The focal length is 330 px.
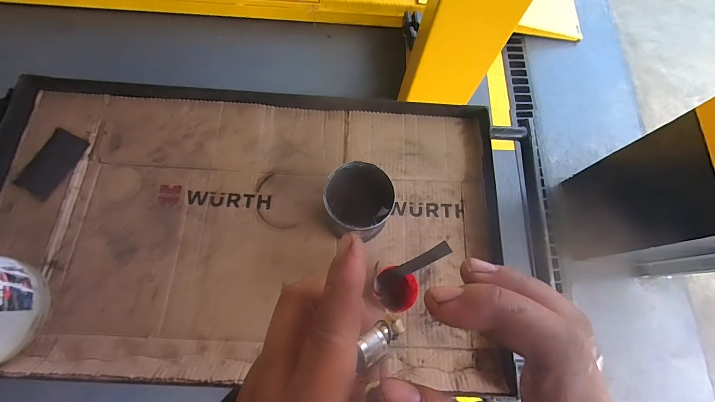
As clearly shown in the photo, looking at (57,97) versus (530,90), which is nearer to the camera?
(57,97)

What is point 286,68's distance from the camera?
1.69 metres

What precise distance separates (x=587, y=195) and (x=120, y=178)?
4.944 ft

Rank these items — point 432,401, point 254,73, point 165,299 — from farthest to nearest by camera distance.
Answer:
point 254,73 → point 165,299 → point 432,401

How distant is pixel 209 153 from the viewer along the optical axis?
0.56 m

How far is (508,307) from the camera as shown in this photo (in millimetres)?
119

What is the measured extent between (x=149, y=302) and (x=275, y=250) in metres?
0.19

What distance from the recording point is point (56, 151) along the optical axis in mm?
545

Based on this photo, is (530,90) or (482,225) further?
(530,90)

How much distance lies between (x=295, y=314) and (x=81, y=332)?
50.3cm

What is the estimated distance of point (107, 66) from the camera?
1.68m

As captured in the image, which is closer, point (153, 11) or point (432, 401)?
point (432, 401)

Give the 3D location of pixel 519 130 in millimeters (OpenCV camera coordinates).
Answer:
(292, -127, 595)

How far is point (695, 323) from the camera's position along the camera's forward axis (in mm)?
1278

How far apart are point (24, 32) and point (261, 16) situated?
3.676ft

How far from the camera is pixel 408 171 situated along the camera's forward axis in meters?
0.57

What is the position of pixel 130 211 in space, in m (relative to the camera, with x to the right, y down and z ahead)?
(-0.365, 0.016, 0.533)

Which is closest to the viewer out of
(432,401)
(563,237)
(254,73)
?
(432,401)

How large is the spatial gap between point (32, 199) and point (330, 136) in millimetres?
481

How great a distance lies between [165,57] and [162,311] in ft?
5.35

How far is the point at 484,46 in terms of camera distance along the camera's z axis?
98.4 centimetres

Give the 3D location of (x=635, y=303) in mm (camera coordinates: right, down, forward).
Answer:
(1086, 402, 1292)

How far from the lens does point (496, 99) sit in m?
1.57
